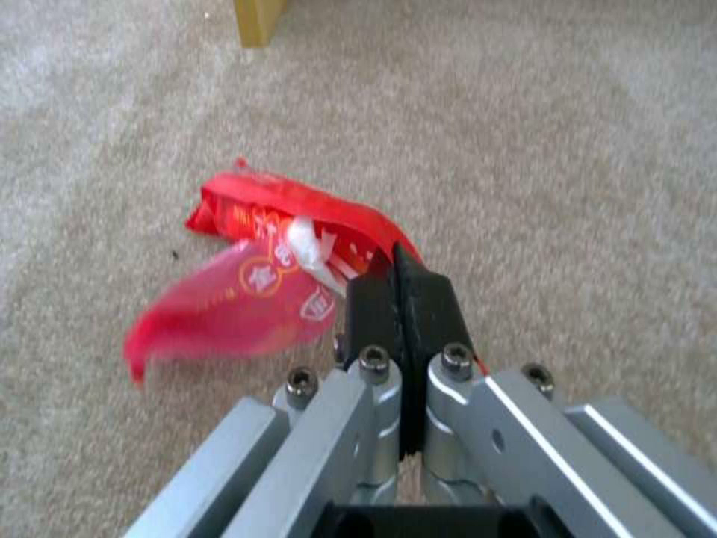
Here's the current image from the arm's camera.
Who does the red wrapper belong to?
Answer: The photo can't show who owns the red wrapper.
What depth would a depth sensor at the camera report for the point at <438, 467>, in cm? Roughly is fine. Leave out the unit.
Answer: 9
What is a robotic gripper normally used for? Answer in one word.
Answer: Grasping
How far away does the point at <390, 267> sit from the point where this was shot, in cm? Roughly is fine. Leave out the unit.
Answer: 13
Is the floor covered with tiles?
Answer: No, the floor is carpeted.
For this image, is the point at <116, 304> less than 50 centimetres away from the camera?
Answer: yep
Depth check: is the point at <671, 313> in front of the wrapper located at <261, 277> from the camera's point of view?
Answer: nope
